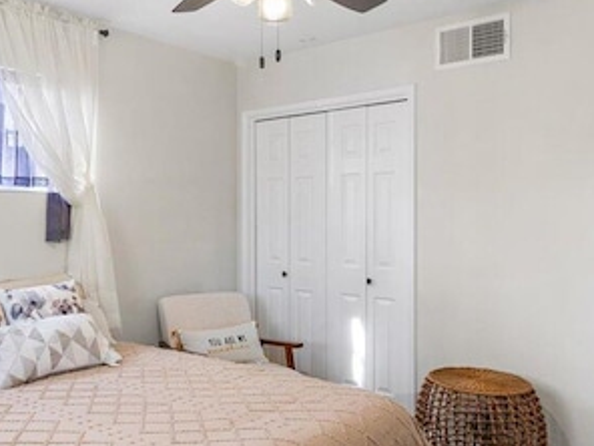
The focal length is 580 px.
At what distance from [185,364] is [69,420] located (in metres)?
0.86

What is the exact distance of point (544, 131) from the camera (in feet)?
10.5

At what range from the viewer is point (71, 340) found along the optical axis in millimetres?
2413

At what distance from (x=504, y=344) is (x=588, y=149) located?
3.54 ft

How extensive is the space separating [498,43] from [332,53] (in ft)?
3.34

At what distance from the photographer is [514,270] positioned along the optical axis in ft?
10.8

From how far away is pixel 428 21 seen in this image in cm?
352

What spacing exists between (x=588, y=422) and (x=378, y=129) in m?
1.93

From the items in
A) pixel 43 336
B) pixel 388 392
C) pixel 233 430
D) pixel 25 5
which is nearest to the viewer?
pixel 233 430

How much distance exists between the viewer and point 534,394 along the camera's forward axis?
2.97m

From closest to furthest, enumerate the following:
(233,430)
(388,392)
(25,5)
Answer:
(233,430) → (25,5) → (388,392)

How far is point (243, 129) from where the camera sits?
4274 mm

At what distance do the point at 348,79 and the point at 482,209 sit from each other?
1170 millimetres

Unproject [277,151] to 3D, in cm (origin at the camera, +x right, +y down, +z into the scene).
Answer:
(-16, -50, 415)

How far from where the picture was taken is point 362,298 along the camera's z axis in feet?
12.4

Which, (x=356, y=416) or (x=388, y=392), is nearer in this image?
(x=356, y=416)

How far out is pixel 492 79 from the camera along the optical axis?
3.35 metres

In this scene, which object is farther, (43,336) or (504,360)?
(504,360)

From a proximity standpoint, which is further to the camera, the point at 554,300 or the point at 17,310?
the point at 554,300

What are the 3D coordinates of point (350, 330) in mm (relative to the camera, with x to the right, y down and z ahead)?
(319, 696, 3832)

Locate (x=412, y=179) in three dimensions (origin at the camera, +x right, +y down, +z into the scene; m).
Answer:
(0.66, -0.25, 3.59)

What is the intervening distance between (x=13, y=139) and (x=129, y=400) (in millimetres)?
1639

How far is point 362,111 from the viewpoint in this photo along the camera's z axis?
3789mm
